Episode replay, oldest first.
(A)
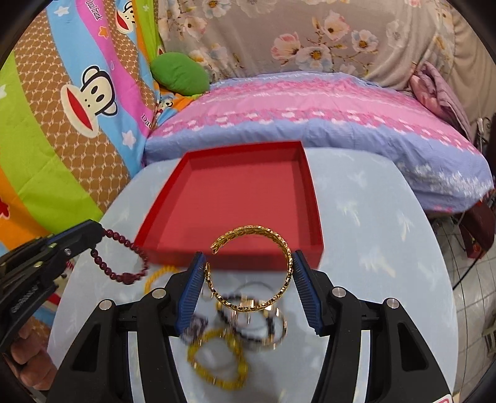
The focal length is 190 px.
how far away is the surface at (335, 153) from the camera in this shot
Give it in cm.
roughly 37.3 centimeters
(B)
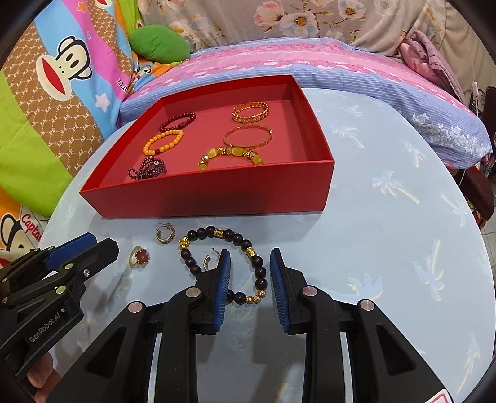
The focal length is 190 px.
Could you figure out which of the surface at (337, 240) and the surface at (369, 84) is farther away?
the surface at (369, 84)
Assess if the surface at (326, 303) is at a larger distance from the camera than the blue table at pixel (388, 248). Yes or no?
no
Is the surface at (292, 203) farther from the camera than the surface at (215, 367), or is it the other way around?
the surface at (292, 203)
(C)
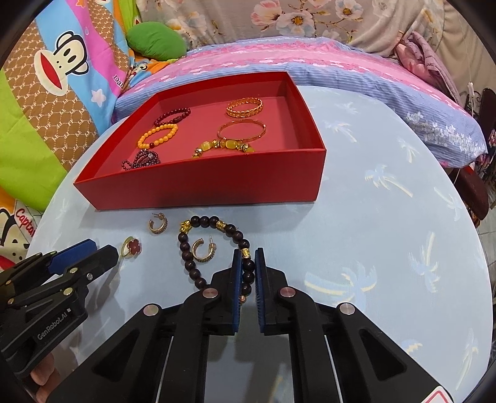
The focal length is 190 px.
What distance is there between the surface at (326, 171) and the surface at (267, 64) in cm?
roughly 36.8 centimeters
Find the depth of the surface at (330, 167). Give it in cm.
roughly 16.9 centimeters
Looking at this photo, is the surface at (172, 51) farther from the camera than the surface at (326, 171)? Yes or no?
yes
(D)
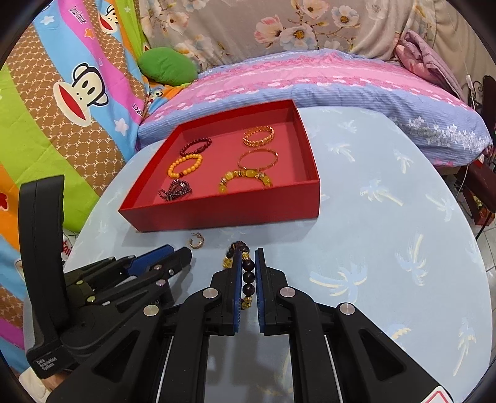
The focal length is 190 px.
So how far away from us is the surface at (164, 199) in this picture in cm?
roughly 27.2 centimeters
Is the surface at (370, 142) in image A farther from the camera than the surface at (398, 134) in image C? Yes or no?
yes
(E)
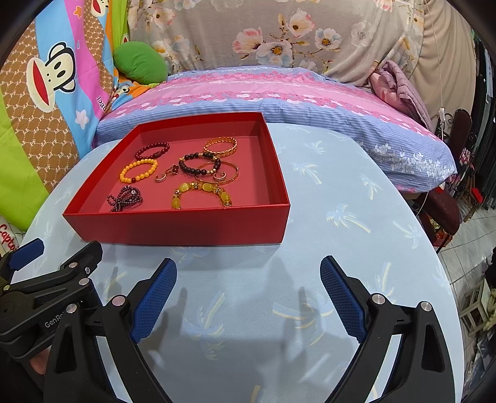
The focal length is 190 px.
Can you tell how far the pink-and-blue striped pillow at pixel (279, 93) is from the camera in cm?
roughly 50.5 centimeters
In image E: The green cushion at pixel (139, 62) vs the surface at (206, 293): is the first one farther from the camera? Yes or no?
yes
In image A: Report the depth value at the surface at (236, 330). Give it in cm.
roughly 17.9 centimeters
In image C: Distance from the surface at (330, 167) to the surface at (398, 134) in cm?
roughly 15.6 centimeters
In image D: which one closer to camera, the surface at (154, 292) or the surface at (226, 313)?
the surface at (226, 313)
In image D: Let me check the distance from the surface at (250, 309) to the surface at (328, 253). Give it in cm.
roughly 8.5 centimeters
